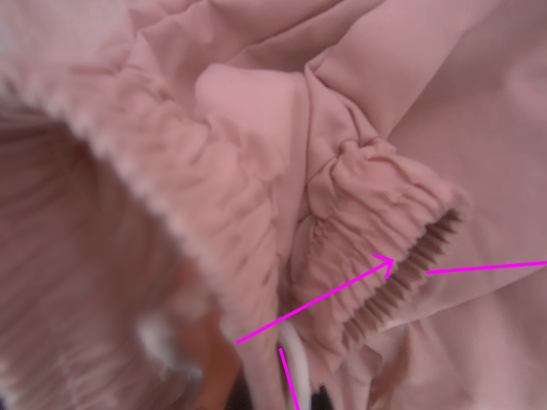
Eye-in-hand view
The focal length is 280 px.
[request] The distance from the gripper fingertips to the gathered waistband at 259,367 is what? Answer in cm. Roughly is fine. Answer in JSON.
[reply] {"answer_cm": 3}
